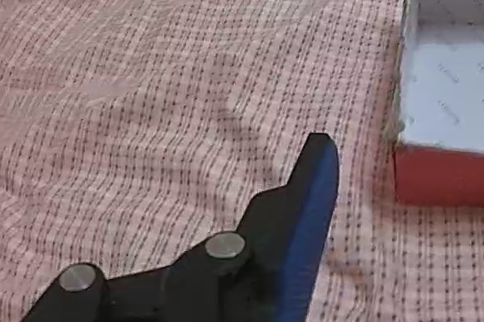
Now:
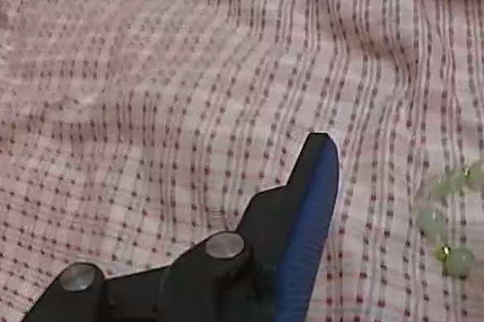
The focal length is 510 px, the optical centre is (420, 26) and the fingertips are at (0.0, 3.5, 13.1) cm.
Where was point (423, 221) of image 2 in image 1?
out of view
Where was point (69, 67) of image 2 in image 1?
[77, 252]
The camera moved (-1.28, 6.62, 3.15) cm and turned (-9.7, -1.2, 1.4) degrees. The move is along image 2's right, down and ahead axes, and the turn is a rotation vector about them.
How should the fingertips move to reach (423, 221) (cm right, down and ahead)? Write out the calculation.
In image 1: out of view, so can't triangulate
Estimated depth ≈ 14.5 cm
Right of the camera ≈ 0.1 cm
Down from the camera ≈ 5.9 cm
From the fingertips = (right, down, depth) - fingertips = (0.1, 5.9, 14.5) - (0.0, 3.5, 13.1) = (0.1, 2.4, 1.4) cm
Between the fingers? no
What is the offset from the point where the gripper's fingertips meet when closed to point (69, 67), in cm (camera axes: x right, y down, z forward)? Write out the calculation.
In image 1: (77, 252)
Lens distortion: too large to triangulate
Estimated depth ≈ 18.6 cm
Right of the camera ≈ -15.5 cm
Down from the camera ≈ 1.8 cm
From the fingertips = (right, down, depth) - fingertips = (-15.5, 1.8, 18.6) - (0.0, 3.5, 13.1) = (-15.5, -1.7, 5.5) cm
Between the fingers? no
